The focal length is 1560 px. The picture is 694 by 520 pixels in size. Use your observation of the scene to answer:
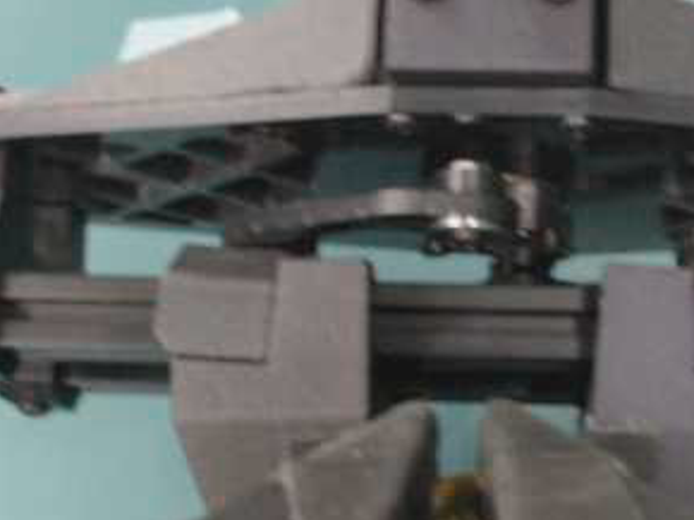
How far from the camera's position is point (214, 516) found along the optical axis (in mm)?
121

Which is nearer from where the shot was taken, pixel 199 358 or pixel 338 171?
pixel 199 358

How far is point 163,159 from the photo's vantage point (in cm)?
21.1

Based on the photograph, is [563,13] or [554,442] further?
[563,13]

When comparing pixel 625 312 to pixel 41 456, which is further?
pixel 41 456

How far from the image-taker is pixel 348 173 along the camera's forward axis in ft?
0.689

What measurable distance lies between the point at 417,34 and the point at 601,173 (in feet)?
0.120

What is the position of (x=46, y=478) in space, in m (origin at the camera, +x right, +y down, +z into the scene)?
(-0.053, 0.038, 0.276)

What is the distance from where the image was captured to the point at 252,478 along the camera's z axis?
0.597ft

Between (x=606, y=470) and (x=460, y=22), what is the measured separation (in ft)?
0.238

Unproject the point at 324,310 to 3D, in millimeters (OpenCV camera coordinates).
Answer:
(-3, 6, 184)

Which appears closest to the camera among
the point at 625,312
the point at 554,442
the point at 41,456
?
the point at 554,442

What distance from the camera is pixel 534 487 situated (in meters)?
0.124

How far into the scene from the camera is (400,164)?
0.205 m

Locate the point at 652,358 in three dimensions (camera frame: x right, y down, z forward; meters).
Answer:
(0.036, 0.011, 0.179)

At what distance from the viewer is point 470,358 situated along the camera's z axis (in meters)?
0.191

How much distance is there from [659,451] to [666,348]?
0.012 m

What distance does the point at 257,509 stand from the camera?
4.78 inches

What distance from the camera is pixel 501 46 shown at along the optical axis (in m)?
0.185

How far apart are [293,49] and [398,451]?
0.233 feet

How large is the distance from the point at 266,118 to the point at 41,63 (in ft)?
0.654

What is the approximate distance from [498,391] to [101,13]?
22.3 cm

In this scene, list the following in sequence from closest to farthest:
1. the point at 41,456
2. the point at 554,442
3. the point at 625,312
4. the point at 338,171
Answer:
the point at 554,442 < the point at 625,312 < the point at 338,171 < the point at 41,456
